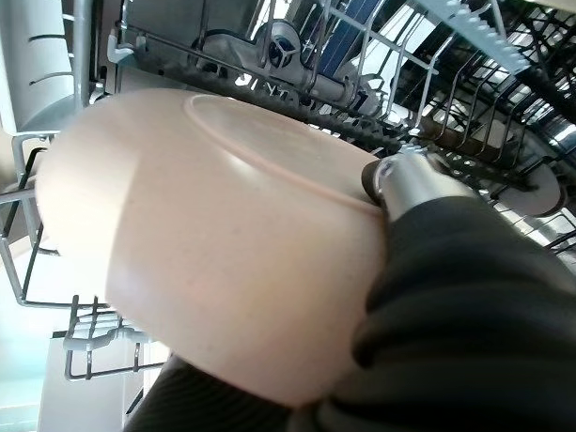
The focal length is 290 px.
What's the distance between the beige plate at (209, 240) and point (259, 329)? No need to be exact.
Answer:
around 3 cm
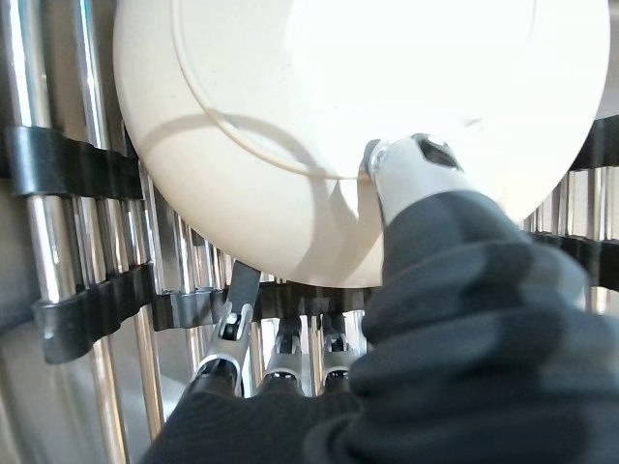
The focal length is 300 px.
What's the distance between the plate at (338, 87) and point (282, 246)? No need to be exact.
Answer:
around 7 cm
